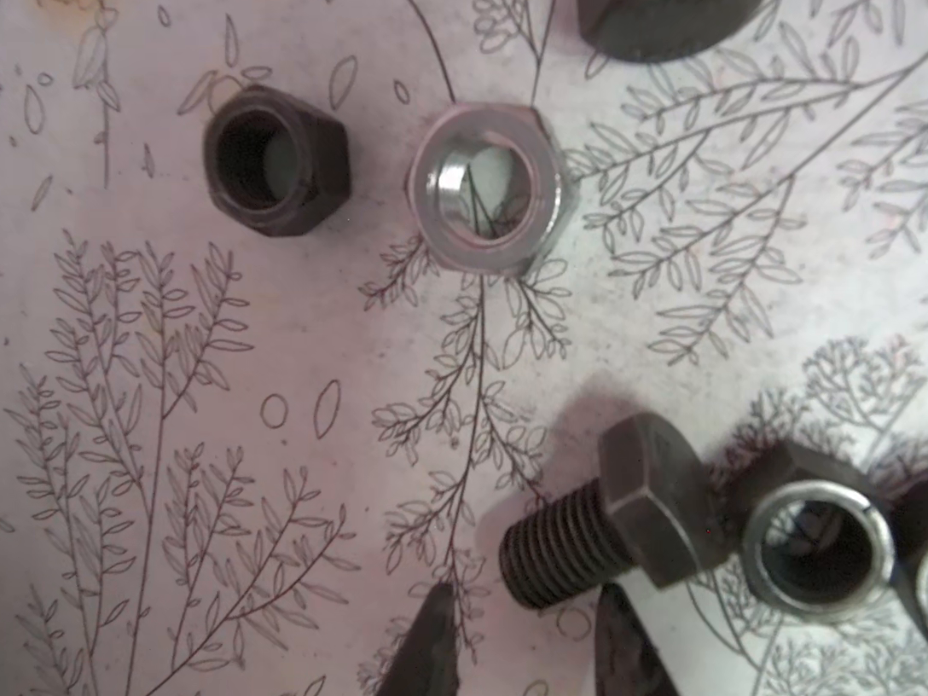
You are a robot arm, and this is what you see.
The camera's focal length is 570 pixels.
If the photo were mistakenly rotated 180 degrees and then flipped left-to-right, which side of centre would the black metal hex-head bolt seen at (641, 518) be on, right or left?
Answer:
right
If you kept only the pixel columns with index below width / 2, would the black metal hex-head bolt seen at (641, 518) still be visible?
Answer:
no
